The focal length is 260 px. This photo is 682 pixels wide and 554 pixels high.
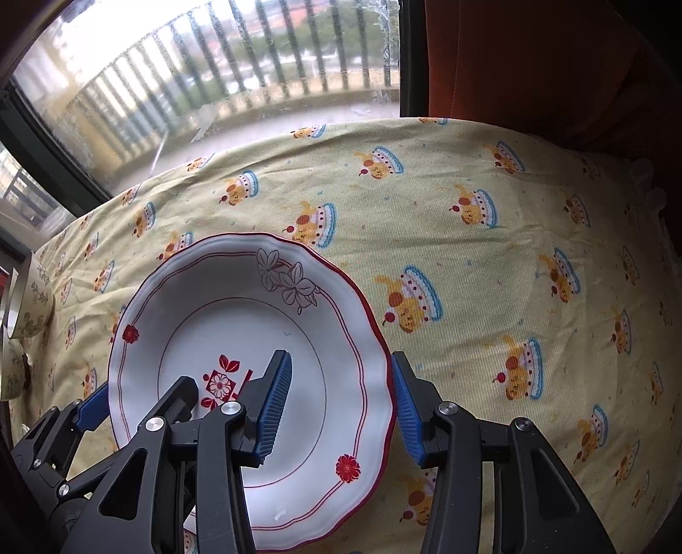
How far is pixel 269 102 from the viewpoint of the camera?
150.7 cm

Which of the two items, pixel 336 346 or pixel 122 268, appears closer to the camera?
pixel 336 346

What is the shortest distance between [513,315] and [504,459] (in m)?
0.101

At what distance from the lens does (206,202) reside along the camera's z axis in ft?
0.657

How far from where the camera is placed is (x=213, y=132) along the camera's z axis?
1.513 m

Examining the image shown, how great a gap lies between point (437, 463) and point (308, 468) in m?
0.065

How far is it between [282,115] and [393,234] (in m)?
1.777

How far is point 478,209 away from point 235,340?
183mm

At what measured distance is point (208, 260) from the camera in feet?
0.449

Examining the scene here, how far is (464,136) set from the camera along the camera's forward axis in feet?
0.615

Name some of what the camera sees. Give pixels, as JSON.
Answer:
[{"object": "orange curtain", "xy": [533, 64]}]

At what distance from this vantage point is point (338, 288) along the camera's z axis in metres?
0.117

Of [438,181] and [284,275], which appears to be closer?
[284,275]

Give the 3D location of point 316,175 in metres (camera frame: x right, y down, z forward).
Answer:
(-0.018, -0.093, 0.194)

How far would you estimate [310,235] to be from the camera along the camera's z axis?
0.570 feet

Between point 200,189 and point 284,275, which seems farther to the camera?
point 200,189

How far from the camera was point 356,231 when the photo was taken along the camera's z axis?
170mm

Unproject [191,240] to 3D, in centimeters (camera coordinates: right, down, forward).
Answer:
(-12.1, -4.3, 18.8)
